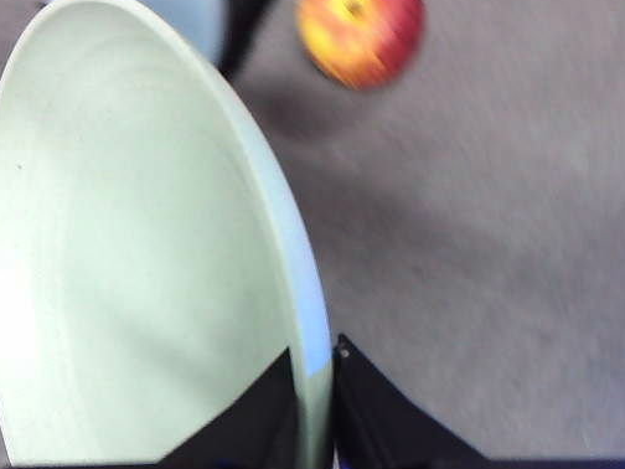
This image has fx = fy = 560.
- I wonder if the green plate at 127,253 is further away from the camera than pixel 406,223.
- No.
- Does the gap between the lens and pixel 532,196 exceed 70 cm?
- No.
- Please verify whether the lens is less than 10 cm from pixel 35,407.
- No.
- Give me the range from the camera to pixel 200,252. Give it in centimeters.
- 17.3 cm.
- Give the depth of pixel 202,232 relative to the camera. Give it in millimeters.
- 170 mm.
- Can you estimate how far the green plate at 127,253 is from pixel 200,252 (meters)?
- 0.041 m.
